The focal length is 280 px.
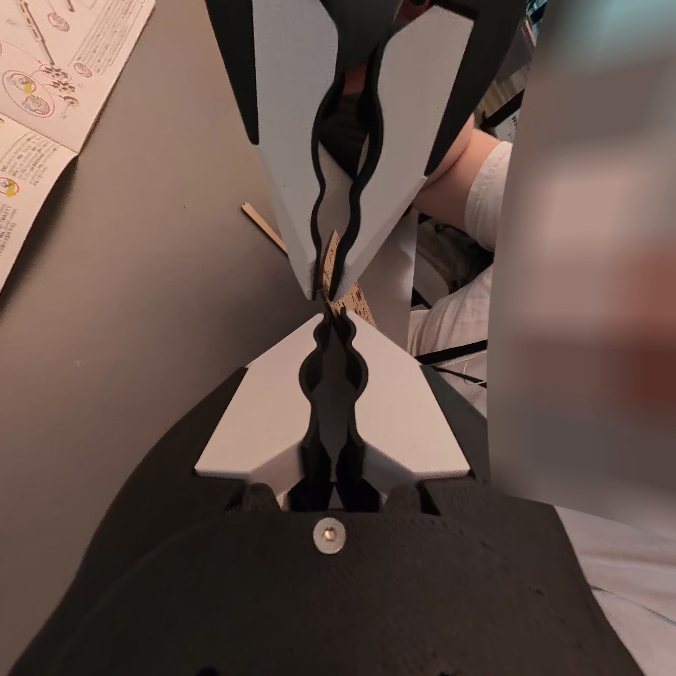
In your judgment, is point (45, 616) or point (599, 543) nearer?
point (45, 616)

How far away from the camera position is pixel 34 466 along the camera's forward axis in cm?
15.1

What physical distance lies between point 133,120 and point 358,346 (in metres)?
0.241

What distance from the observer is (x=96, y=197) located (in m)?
0.183

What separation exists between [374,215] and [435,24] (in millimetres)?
54

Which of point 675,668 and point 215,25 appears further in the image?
point 675,668

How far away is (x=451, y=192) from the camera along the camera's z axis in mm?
363

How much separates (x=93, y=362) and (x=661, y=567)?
1.364 feet

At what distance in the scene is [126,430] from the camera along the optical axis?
0.581ft

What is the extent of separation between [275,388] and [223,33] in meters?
0.105

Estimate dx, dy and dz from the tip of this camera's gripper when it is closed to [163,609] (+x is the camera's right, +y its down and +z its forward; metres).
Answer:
(-0.025, 0.055, -0.111)

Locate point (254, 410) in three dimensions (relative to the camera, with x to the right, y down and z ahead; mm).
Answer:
(-23, 20, 79)

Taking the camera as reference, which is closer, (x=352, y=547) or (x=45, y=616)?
(x=352, y=547)

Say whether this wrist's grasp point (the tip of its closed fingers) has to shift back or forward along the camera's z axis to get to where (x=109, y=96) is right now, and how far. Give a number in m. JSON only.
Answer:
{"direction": "forward", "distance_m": 0.042}

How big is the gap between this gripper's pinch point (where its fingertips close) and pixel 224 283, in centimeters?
12.3

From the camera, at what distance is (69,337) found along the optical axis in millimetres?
166

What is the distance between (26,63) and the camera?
16.8 cm

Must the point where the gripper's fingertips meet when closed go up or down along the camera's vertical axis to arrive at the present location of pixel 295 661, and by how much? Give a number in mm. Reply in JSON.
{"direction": "down", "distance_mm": 57}

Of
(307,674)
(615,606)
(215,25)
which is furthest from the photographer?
(615,606)

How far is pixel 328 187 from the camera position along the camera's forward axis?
322mm

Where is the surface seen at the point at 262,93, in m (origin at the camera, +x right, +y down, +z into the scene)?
(-0.024, -0.078, 0.091)

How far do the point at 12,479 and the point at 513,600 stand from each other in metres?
0.221

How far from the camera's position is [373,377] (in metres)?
0.090

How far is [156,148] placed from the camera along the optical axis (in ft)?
0.689

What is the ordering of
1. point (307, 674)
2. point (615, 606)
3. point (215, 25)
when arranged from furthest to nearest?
point (615, 606) → point (215, 25) → point (307, 674)

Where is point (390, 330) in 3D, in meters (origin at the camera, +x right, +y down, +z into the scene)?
(0.067, -0.009, 0.359)

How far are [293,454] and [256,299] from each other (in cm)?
19.7
